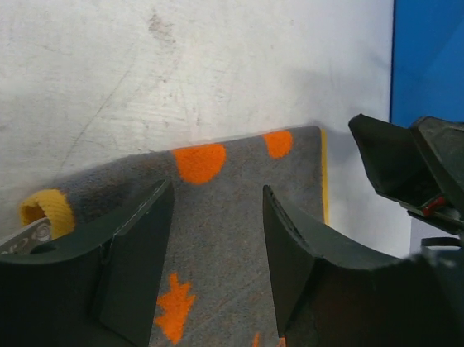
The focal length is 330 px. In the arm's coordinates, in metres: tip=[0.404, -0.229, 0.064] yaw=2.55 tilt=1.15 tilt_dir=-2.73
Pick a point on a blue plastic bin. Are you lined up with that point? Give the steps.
Blue plastic bin: pixel (442, 41)
Where the gripper would land if lowered vertically: (156, 182)
Gap right in the picture ≈ 0.410 m
Gap up in the picture ≈ 0.167 m
Picture right, in the arm's axes = (cos(yaw), sin(yaw)) = (cos(2.55), sin(2.55)) = (-0.830, 0.558)
Picture up, in the arm's axes = (-sin(yaw), cos(yaw)) = (-0.558, -0.830)
Move = gap right × picture right + gap up × picture up = 0.410 × (-0.830, 0.558) + 0.167 × (-0.558, -0.830) = (-0.433, 0.090) m
Goal = tip + move = (0.404, -0.229) + (-0.433, 0.090) = (-0.029, -0.139) m
Length of the move = √((-0.433)² + 0.090²) = 0.442 m
Lined up (within 0.02 m)? 0.442 ≥ 0.02, so no
